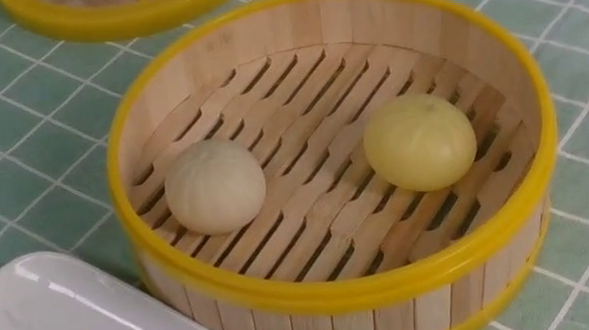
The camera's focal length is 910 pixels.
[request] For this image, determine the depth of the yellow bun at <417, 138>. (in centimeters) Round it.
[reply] Roughly 44 cm.
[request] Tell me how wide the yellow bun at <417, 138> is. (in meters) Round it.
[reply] Something like 0.05 m.
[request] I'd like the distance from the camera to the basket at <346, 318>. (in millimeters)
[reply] Estimated at 401 mm.
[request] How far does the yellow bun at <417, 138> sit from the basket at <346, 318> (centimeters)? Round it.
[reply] It's about 10 cm.
